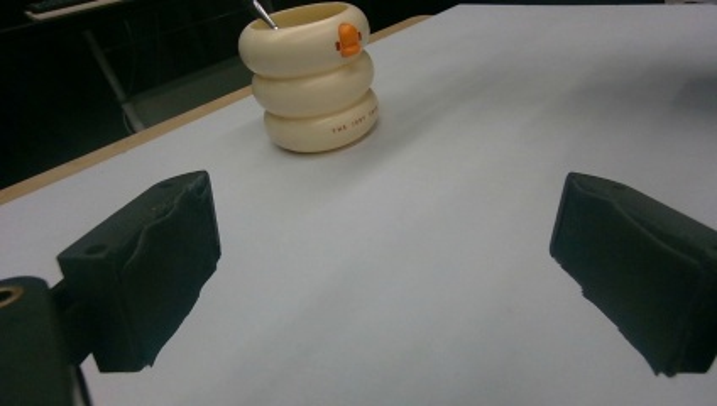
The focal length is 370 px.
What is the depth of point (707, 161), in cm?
22.5
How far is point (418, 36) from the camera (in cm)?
55.2
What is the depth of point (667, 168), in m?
0.226
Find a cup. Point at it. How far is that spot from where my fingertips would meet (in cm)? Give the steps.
Where the fingertips would meet: pixel (392, 224), depth ≈ 11.2 cm
Cup: pixel (310, 76), depth ≈ 26.6 cm
Ahead = object depth − fingertip depth = 26.6 − 11.2 = 15.4 cm
Right of the fingertips ≈ -4.5 cm
Down from the fingertips ≈ -9.8 cm
Distance = √(ahead² + right² + down²) = √(15.4² + (-4.5)² + (-9.8)²) = 18.8 cm
